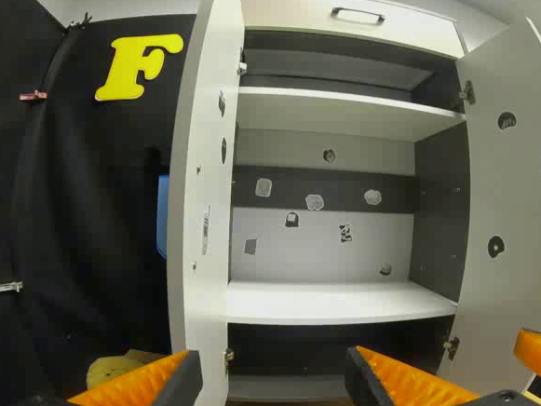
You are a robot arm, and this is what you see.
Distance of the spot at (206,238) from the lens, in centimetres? 30.5
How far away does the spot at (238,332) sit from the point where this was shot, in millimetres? 730
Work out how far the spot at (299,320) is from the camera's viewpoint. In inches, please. 18.2
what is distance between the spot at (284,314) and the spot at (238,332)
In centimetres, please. 32.8
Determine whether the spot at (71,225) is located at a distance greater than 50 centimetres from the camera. yes
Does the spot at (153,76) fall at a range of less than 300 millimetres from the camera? no
